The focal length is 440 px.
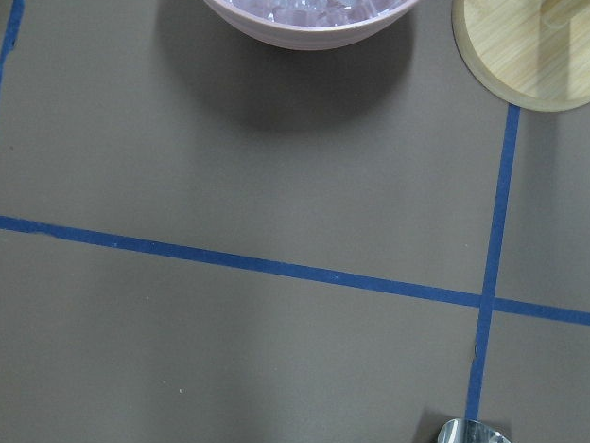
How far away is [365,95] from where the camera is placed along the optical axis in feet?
1.136

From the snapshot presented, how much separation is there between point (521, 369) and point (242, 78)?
31.3 centimetres

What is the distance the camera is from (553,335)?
0.340m

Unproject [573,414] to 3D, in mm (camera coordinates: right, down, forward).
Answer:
(215, 149, 337)

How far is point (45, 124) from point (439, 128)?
30.6cm

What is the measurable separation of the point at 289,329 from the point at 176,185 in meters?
0.141

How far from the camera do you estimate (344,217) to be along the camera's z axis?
0.340 m

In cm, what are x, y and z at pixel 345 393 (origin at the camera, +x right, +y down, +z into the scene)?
(3.8, 13.0, 33.2)

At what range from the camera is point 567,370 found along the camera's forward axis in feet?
1.112

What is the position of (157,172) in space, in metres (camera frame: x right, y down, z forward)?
(-0.106, -0.037, 0.336)

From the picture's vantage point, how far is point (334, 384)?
1.088 feet

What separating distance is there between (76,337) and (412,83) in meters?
0.324

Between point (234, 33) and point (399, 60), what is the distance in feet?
0.435

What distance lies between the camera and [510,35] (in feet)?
1.121

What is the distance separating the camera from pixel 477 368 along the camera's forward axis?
0.336 meters

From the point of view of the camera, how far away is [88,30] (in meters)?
0.341

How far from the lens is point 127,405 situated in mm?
325

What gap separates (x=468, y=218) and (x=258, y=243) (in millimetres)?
165
